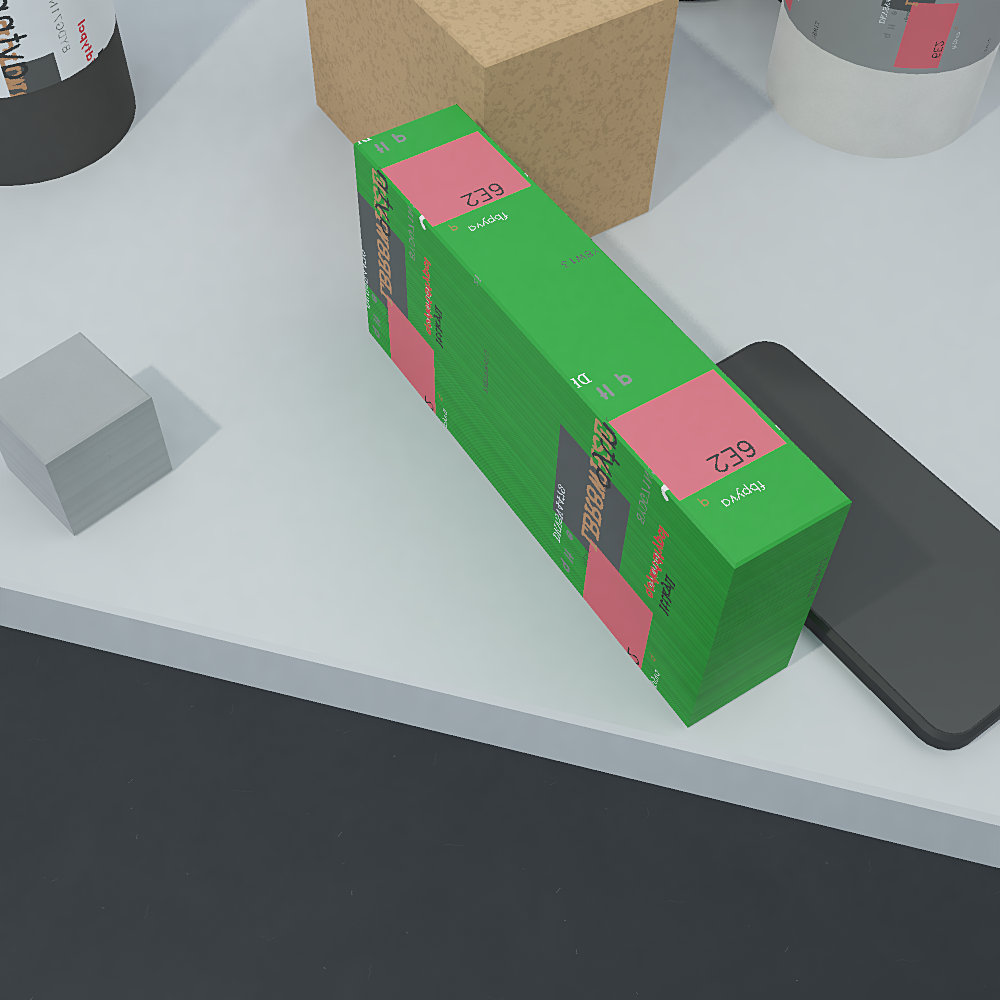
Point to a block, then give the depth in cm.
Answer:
(80, 432), 39.3 cm

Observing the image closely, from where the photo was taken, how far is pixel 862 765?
0.375 metres

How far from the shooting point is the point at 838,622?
0.394 m

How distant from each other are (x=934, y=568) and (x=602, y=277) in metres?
0.138

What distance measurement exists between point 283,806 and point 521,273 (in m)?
0.779

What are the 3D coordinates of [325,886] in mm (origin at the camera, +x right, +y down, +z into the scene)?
(-135, 300, 1024)

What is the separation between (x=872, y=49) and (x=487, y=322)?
0.224 m

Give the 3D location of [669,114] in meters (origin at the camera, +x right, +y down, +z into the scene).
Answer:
(0.070, -0.160, 0.549)

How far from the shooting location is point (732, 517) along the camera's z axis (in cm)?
32.2

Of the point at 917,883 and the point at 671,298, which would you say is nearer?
the point at 671,298

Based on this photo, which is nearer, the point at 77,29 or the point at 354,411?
the point at 354,411

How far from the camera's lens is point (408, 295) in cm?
42.1

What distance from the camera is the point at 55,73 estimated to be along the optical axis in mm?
486

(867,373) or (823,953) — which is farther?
(823,953)

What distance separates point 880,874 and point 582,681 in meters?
0.746

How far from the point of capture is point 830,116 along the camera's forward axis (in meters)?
0.528

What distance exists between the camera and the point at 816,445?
1.424 feet

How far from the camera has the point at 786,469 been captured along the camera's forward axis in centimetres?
33.1
